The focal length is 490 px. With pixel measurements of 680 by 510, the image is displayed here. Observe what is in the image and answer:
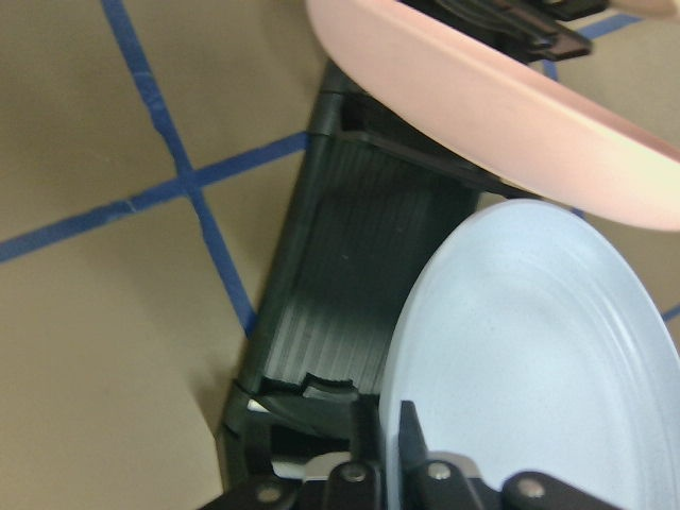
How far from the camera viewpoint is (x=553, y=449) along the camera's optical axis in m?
0.204

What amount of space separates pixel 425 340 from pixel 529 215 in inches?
2.60

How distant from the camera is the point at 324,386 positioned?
285 millimetres

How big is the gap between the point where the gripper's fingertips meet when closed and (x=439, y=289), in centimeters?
5.7

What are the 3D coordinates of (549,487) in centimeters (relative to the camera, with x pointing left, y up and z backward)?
(-4.4, -4.9, -10.5)

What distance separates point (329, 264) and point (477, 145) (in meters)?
0.147

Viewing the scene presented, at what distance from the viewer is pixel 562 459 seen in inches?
8.10

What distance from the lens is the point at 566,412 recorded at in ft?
0.690

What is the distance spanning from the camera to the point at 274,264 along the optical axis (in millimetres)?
275

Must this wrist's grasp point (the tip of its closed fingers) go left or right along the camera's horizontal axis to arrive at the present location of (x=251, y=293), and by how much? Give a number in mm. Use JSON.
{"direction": "left", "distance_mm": 64}

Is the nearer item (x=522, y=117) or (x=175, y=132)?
(x=522, y=117)

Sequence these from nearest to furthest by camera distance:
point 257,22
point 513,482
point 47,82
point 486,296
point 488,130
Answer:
point 513,482, point 488,130, point 486,296, point 47,82, point 257,22

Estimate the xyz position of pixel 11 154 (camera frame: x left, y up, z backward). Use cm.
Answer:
(15.6, 4.8, -23.1)

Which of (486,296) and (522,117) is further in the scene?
(486,296)

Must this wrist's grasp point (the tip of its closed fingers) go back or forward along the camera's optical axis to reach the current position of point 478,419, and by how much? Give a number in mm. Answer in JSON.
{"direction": "forward", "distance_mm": 30}

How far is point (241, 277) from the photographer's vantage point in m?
0.276

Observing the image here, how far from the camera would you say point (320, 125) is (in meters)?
0.264

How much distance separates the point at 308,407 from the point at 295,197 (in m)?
0.118

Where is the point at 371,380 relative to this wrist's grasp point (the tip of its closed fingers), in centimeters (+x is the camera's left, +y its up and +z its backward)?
(-0.5, -1.7, -13.6)

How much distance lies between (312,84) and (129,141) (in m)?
0.101

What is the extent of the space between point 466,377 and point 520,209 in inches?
2.71

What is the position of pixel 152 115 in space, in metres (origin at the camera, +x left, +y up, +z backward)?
(0.096, 0.071, -0.248)

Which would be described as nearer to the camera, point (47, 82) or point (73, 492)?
point (47, 82)

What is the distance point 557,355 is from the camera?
21.2 centimetres

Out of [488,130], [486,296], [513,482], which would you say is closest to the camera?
[513,482]

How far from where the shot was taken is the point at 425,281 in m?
0.173

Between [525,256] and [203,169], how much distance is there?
166 mm
